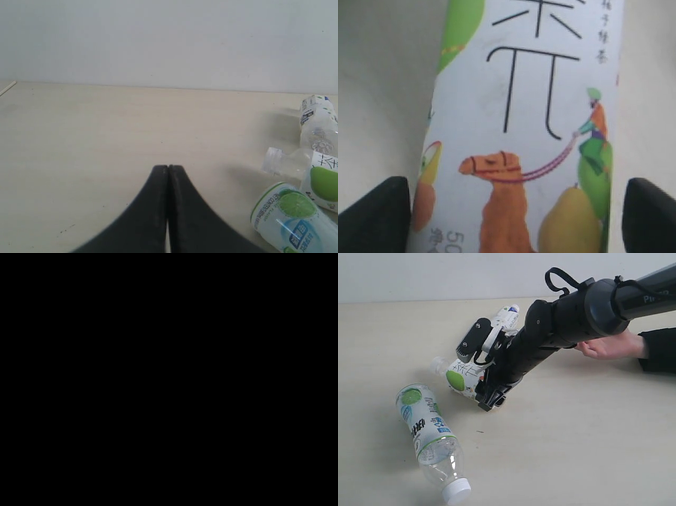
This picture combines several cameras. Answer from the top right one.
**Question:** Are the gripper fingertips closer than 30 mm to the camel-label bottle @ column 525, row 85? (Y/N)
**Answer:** N.

